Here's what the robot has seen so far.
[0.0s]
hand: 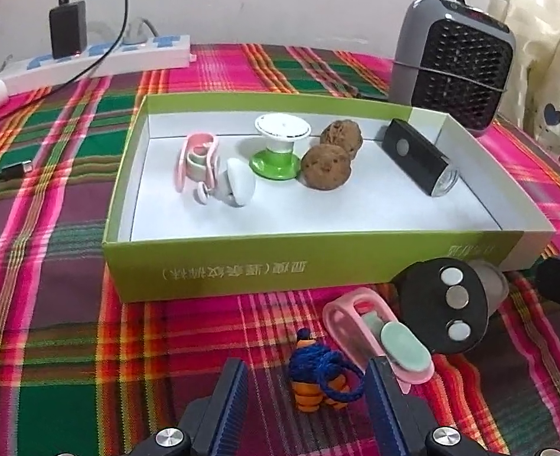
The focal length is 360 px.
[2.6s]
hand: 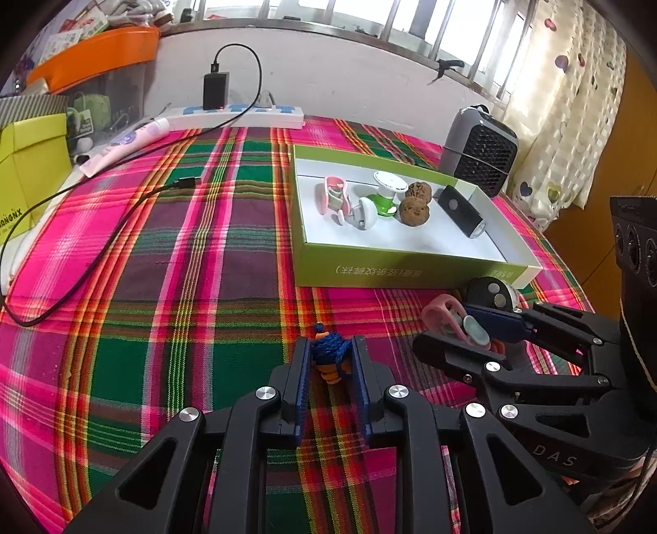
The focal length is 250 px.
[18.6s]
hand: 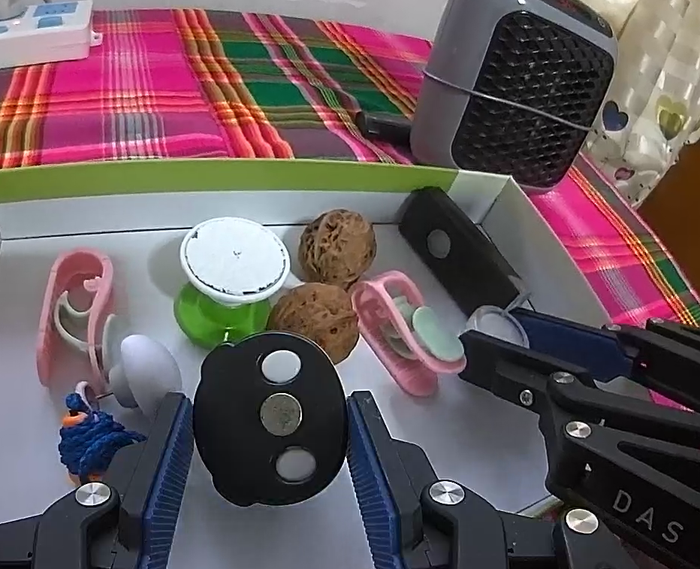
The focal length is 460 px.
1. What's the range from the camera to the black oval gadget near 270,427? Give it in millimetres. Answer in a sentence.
It's roughly 112 mm from the lens.
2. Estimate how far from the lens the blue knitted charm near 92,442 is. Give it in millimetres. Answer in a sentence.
The camera is 97 mm from the blue knitted charm near 92,442.
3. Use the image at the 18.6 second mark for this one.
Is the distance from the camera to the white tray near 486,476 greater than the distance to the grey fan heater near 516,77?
No.
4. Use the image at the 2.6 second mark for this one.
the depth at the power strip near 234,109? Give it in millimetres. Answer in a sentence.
It's roughly 319 mm from the lens.
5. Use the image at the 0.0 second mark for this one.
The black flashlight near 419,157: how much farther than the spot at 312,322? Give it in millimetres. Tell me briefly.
89 mm behind.
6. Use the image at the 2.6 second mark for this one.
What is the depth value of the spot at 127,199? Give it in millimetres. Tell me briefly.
Roughly 174 mm.
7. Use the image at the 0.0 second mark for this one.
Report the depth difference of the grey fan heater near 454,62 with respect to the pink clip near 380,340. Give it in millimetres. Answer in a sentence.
My estimate is 150 mm.
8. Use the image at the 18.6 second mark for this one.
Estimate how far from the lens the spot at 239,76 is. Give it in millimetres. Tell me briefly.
Depth: 289 mm.
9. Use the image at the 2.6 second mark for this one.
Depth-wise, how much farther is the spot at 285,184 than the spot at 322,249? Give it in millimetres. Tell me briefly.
100 mm, approximately.
